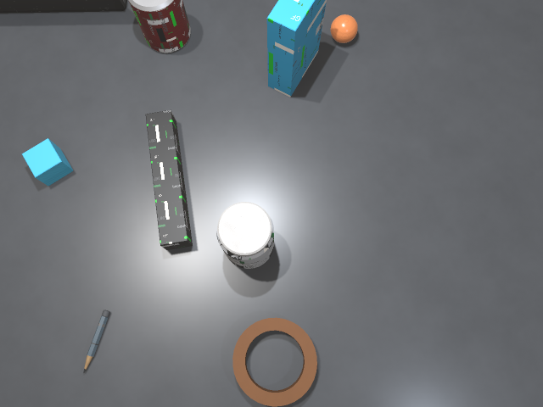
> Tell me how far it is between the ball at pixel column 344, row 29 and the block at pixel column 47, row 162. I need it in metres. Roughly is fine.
0.47 meters
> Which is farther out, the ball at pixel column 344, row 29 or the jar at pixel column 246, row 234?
The ball
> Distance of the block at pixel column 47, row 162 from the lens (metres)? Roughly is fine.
0.66 meters
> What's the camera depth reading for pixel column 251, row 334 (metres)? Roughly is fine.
0.62 meters
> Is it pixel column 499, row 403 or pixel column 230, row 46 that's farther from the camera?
Pixel column 230, row 46
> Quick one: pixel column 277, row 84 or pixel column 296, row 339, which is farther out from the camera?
Pixel column 277, row 84
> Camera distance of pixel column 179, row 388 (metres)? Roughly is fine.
0.62 meters
